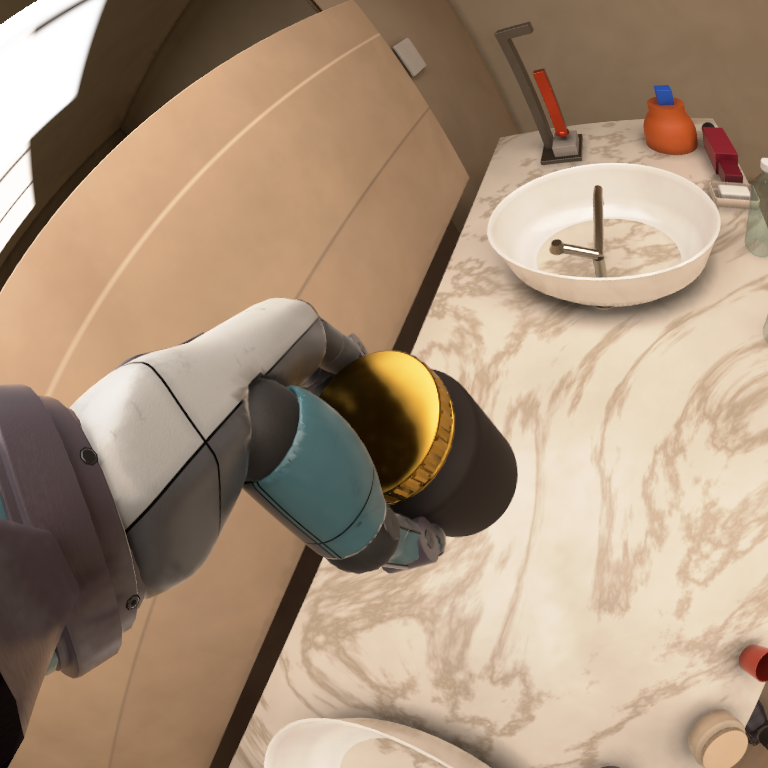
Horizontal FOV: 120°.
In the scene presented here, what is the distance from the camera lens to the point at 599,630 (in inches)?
15.24

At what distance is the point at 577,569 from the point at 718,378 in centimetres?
40.3

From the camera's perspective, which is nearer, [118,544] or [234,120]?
[118,544]

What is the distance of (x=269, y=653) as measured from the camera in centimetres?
83.9

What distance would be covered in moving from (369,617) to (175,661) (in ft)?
1.370

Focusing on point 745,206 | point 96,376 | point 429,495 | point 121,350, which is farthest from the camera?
point 745,206

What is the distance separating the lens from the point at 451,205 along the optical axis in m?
1.066

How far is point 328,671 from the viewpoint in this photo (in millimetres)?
566

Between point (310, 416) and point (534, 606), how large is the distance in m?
0.553

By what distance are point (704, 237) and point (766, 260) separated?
0.553 feet

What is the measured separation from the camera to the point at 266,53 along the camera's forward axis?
1.681 ft

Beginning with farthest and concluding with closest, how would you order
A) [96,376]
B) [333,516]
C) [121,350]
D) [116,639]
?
[121,350], [96,376], [333,516], [116,639]

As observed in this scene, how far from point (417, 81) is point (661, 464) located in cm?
151.8

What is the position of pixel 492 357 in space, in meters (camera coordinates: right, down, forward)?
(0.225, -0.055, 0.740)

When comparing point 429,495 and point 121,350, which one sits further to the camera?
point 121,350

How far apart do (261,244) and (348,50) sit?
615mm

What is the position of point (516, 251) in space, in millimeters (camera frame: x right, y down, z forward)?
(318, -318, 806)

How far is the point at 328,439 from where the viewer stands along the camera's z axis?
0.101m

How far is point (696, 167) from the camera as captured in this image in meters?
0.628

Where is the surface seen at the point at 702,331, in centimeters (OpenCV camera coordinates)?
(58.6, -9.7, 49.4)

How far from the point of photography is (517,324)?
0.744 meters

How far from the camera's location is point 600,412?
557 millimetres

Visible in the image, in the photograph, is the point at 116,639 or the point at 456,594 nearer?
the point at 116,639
